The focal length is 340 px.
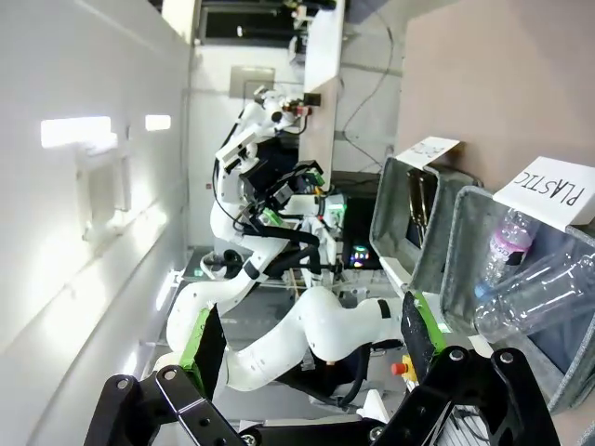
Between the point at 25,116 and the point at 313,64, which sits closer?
the point at 25,116

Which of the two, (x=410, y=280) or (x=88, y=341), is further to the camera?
(x=88, y=341)

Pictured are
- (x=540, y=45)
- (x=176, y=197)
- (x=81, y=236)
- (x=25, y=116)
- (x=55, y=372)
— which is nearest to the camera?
(x=540, y=45)

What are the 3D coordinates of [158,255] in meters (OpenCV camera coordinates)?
(-1.874, 0.327, 4.317)

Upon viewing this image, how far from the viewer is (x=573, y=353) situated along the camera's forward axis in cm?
30.2

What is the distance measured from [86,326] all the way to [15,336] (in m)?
0.931

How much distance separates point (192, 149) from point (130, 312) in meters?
3.075

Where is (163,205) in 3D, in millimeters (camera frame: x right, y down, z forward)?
(-1841, -341, 4404)

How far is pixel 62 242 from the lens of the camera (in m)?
2.046

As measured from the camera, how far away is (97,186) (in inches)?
100.43

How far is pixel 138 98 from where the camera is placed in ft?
10.663

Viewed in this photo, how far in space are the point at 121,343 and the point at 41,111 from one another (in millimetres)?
2329

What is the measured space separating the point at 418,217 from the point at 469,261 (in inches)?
9.65

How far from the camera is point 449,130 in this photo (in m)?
0.632

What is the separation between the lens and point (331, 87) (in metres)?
1.786

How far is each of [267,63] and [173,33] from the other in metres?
1.680

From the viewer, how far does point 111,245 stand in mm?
2871

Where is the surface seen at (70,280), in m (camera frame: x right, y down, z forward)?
(-1.706, 0.370, 2.135)

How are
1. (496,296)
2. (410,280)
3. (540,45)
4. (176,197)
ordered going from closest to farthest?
1. (540,45)
2. (496,296)
3. (410,280)
4. (176,197)

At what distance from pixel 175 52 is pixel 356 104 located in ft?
10.707

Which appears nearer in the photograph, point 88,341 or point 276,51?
point 88,341

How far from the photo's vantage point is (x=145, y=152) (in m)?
3.678

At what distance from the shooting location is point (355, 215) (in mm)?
1874
